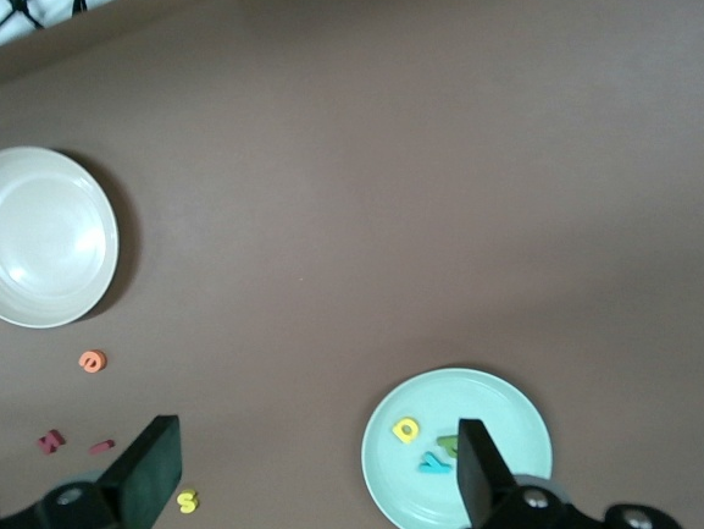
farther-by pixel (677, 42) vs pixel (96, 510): 0.349 metres
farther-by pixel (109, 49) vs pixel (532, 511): 0.413 metres
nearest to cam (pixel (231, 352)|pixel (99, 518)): pixel (99, 518)
